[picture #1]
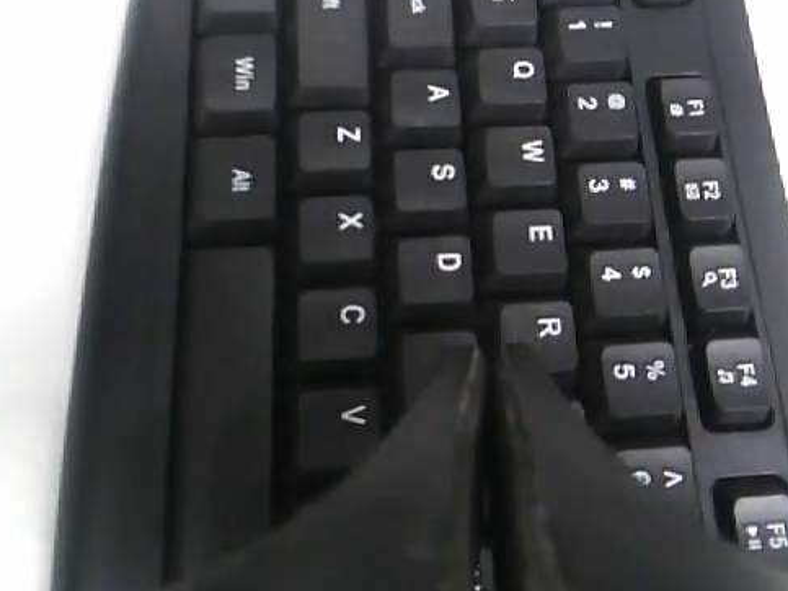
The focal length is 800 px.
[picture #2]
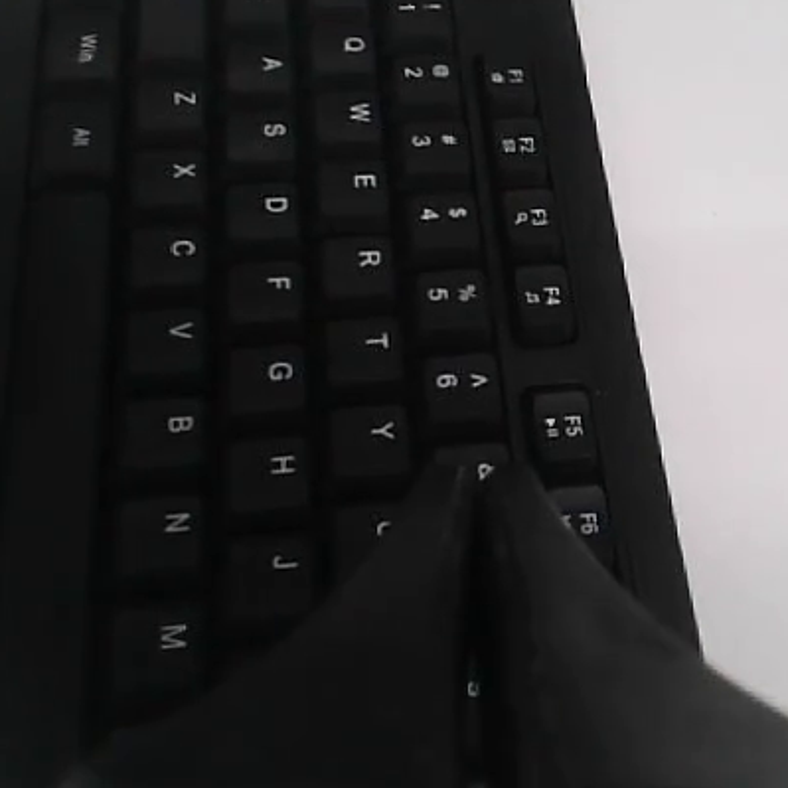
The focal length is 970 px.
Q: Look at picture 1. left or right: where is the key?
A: left
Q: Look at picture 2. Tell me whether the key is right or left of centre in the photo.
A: right
